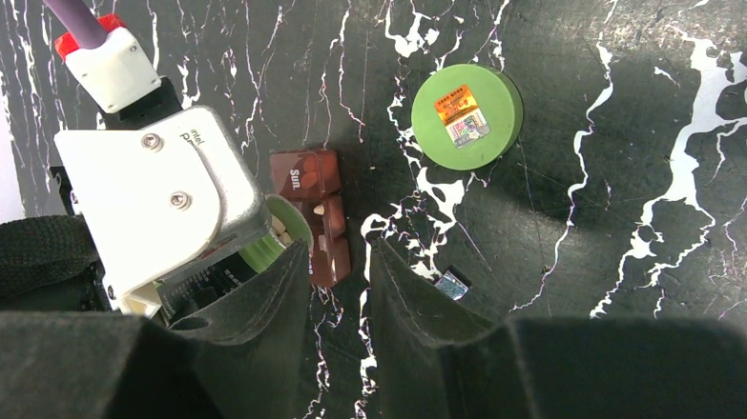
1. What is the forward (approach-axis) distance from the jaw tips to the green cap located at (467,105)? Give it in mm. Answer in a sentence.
The forward distance from the fingertips along the tool axis to the green cap located at (467,105) is 71 mm.
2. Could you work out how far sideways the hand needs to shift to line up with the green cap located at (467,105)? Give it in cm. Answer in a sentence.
Taken left-right from the claw, the green cap located at (467,105) is located 6.0 cm right.
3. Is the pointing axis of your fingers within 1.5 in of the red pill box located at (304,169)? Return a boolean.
False
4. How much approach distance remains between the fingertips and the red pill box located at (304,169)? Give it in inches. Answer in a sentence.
The forward offset of the red pill box located at (304,169) from the gripper's fingertips along the tool axis is 3.5 in.
